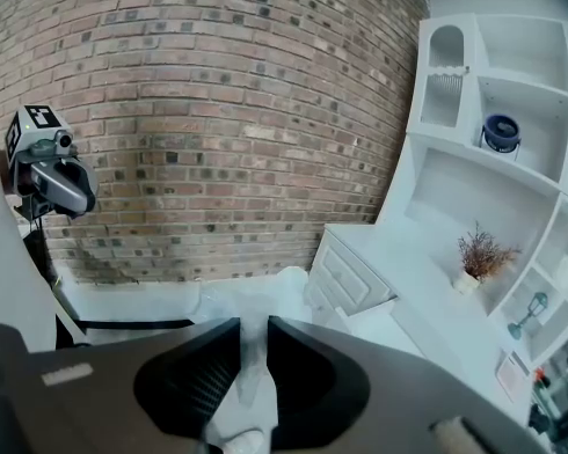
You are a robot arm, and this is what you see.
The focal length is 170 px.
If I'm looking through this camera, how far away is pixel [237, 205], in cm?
72.8
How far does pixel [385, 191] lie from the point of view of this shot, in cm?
107.4
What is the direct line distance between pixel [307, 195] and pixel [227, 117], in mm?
492
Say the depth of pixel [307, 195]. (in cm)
85.0
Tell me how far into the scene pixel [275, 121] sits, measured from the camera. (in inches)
24.4
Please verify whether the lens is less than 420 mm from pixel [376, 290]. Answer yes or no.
no
